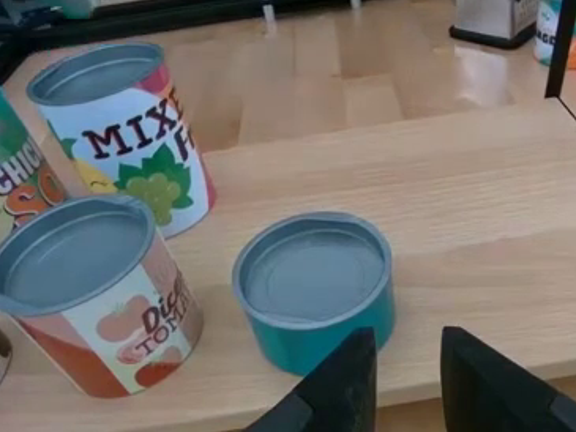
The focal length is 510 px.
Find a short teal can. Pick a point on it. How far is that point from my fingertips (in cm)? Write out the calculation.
Where the fingertips would meet: at (405, 347), depth ≈ 11.0 cm
Short teal can: at (314, 292), depth ≈ 20.3 cm
Ahead = object depth - fingertip depth = 20.3 - 11.0 = 9.3 cm
Right of the fingertips ≈ -2.7 cm
Down from the fingertips ≈ -0.5 cm
Straight-line distance = √(ahead² + right² + down²) = √(9.3² + (-2.7)² + (-0.5)²) = 9.7 cm
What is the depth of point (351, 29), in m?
0.576
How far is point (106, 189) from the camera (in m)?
0.251
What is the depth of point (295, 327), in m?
0.183
